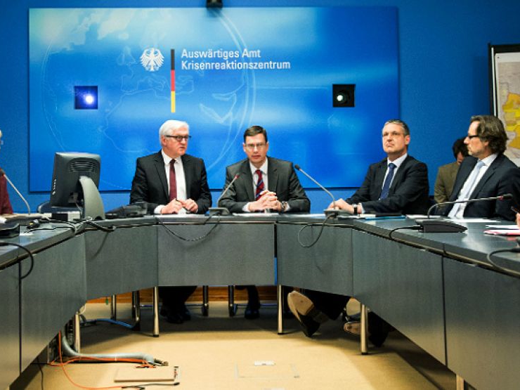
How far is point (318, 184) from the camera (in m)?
3.473
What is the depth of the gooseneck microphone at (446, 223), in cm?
229.5
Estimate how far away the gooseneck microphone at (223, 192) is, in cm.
394.9
